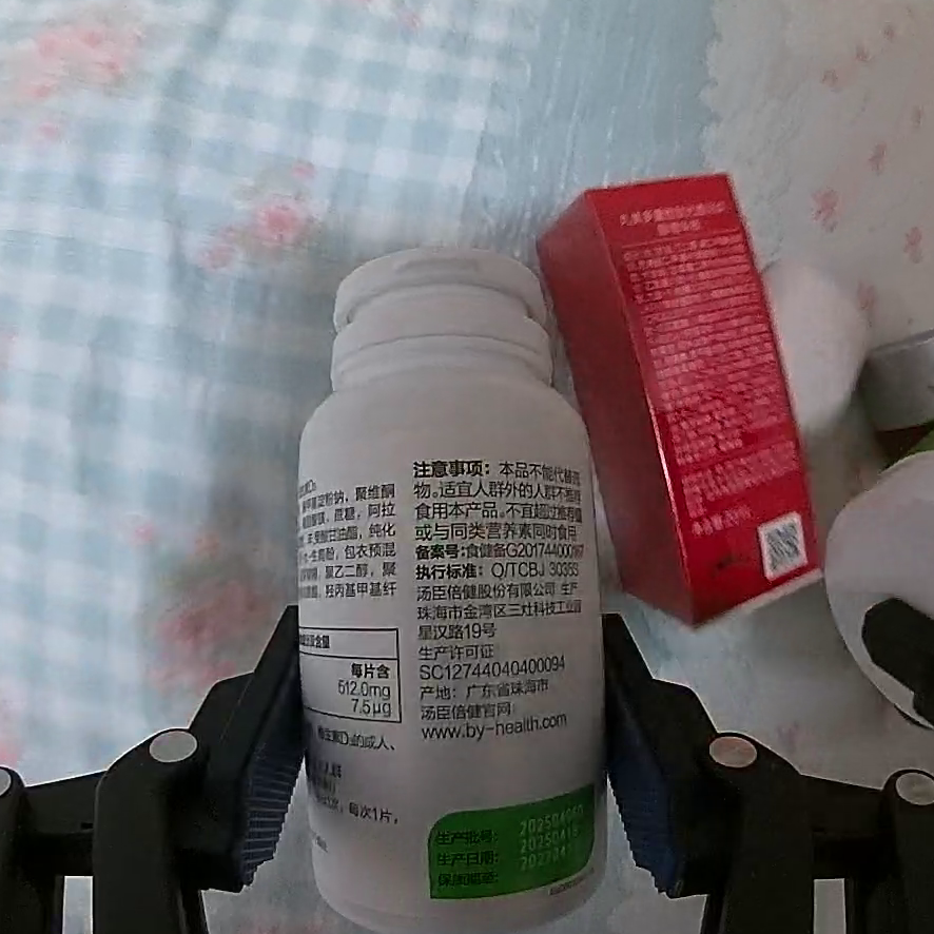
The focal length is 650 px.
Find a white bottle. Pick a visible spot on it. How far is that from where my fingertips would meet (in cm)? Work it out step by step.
Where the fingertips would meet: at (450, 648), depth: about 13.1 cm
White bottle: at (446, 578), depth: about 9.1 cm
Ahead = object depth - fingertip depth = 9.1 - 13.1 = -4.0 cm
Right of the fingertips: about 0.0 cm
Down from the fingertips: about -2.1 cm
Total distance = sqrt(ahead^2 + right^2 + down^2) = sqrt((-4.0)^2 + 0.0^2 + (-2.1)^2) = 4.5 cm
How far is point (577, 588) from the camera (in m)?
0.099
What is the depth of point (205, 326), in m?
0.163
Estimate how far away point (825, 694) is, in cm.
19.4
